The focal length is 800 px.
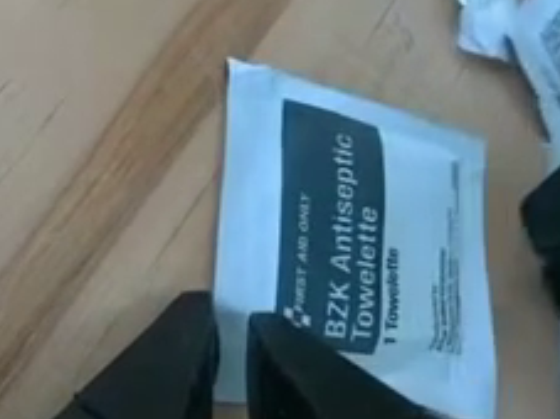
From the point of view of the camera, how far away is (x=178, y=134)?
4.14 inches

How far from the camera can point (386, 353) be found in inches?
4.80

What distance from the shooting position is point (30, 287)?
0.299 ft

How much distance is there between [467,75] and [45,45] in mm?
82

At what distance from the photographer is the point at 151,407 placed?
0.075 metres

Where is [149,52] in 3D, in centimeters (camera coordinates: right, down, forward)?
(-1.7, -2.1, 10.4)

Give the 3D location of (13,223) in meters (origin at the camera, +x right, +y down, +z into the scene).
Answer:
(-0.031, 0.002, 0.090)

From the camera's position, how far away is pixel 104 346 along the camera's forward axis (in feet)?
0.319

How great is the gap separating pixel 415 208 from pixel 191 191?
0.133ft

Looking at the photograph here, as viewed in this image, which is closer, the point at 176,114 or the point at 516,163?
the point at 176,114

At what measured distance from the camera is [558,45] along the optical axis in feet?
0.571

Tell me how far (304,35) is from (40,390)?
6.5cm

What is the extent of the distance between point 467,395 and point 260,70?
0.061m

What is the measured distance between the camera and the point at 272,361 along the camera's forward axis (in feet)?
0.297

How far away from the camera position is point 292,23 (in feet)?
0.394

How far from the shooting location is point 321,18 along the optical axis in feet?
0.408

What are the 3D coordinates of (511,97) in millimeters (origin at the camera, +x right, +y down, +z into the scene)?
(43, -21, 160)

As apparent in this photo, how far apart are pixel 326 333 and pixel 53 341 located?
41mm

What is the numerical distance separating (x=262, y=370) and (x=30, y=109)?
41 mm

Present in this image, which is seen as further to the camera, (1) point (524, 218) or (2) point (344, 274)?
(1) point (524, 218)
